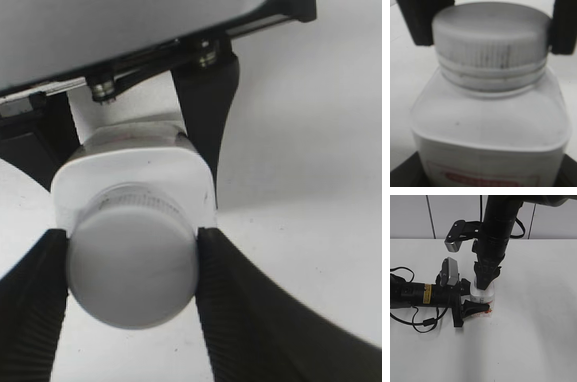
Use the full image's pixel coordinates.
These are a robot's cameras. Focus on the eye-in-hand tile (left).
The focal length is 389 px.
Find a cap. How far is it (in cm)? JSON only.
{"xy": [131, 266], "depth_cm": 10.7}
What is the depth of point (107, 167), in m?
0.127
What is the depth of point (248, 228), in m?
0.232
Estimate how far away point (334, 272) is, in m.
0.233
